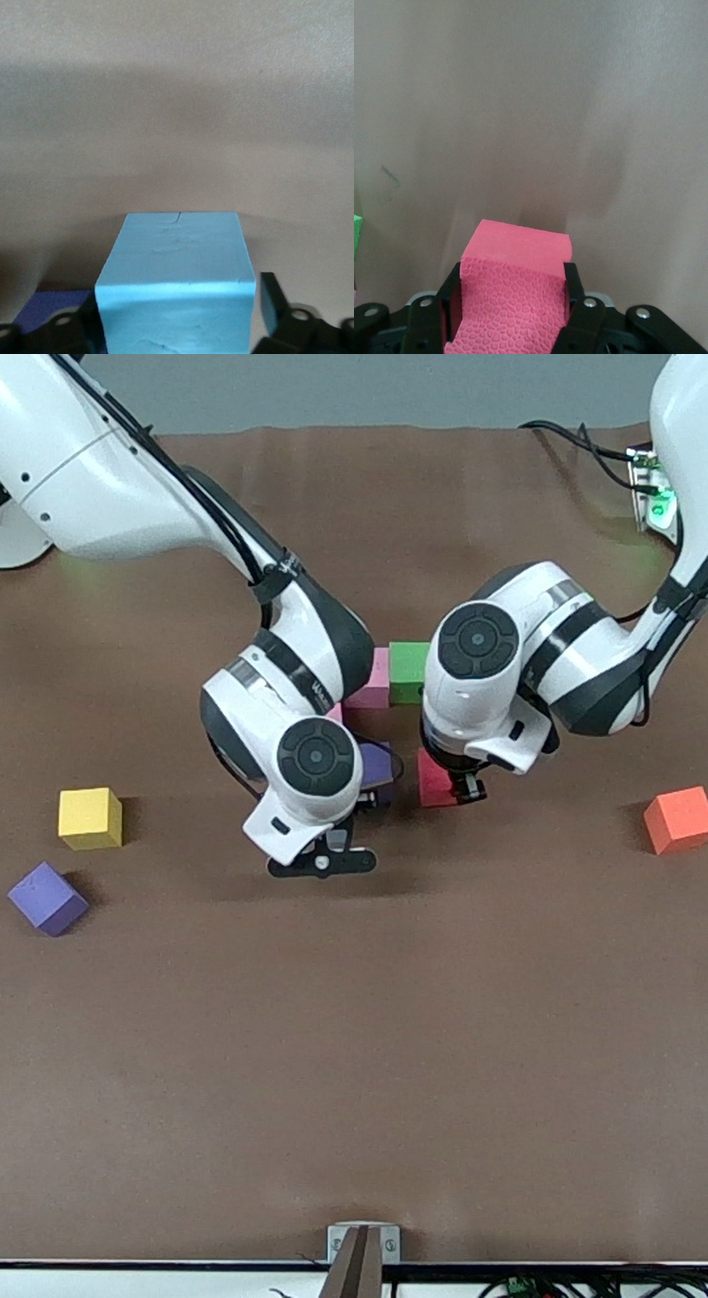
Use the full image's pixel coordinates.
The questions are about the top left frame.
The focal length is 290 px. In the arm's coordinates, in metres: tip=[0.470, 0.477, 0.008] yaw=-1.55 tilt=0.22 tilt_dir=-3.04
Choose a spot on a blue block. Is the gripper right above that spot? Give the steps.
Blue block: pixel (176, 283)
Spot straight below the gripper: (190, 271)
Gap right in the image: about -0.003 m
Gap up in the image: about 0.037 m (measured parallel to the ground, though from here the point appears below the landing spot)
Image right, in the arm's axes = (cos(yaw), sin(yaw)) = (cos(-1.55), sin(-1.55)) = (0.021, -1.000)
Image up, in the arm's axes = (-sin(yaw), cos(yaw)) = (1.000, 0.021)
Move = gap right * image right + gap up * image up = -0.003 * (0.021, -1.000) + 0.037 * (1.000, 0.021) = (0.037, 0.004) m
New position = tip + move = (0.470, 0.477) + (0.037, 0.004) = (0.507, 0.481) m
Length of the move = sqrt(0.037^2 + 0.004^2) = 0.037 m
Lined up (within 0.02 m)? 0.037 >= 0.02, so no
